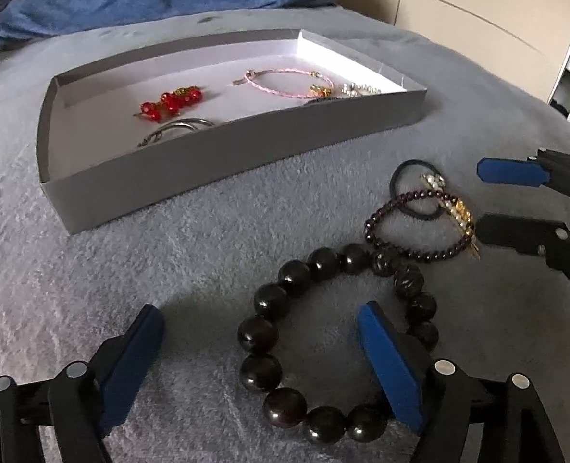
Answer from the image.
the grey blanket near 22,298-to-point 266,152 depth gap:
6.9 centimetres
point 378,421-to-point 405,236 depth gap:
7.0 centimetres
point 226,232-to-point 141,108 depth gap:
5.3 centimetres
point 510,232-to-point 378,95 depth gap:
6.4 centimetres
